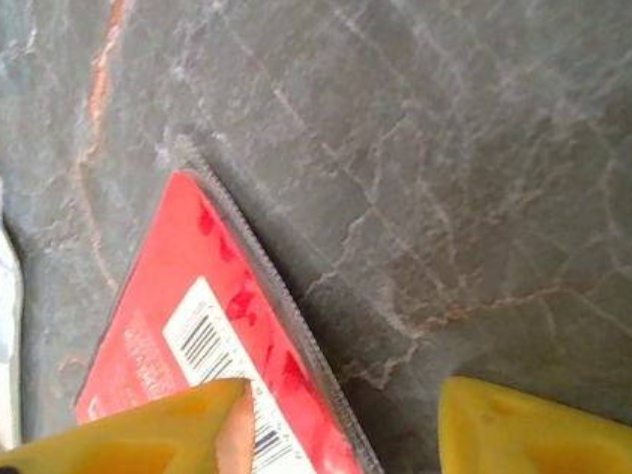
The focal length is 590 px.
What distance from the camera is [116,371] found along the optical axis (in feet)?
0.562

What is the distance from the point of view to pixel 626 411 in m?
0.071

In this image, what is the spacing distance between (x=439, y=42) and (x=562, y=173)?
0.021 m

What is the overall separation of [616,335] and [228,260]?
0.218 ft

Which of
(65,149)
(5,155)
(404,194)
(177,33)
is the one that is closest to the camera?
(404,194)

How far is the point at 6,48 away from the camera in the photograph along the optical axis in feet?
0.523

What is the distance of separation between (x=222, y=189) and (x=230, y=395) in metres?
0.040

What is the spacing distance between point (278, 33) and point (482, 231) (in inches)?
1.65

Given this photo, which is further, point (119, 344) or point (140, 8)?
point (119, 344)

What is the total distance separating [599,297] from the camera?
67 mm

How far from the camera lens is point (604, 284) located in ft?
0.218

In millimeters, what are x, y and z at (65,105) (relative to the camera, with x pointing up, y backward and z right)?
(33, -147, -63)

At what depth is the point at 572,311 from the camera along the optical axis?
2.78 inches

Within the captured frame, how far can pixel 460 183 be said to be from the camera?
0.244 ft

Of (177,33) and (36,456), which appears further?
(177,33)

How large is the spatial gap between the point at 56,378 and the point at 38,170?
11.2 cm

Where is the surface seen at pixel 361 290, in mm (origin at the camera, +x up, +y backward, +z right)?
(-8, -96, 7)

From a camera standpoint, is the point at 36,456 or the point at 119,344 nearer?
the point at 36,456

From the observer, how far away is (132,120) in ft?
0.415

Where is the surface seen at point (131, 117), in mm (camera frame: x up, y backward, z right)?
(26, -127, -40)

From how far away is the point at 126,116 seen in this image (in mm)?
127

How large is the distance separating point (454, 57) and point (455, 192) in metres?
0.018

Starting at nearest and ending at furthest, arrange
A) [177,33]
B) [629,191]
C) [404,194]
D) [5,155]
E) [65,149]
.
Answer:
[629,191] < [404,194] < [177,33] < [65,149] < [5,155]
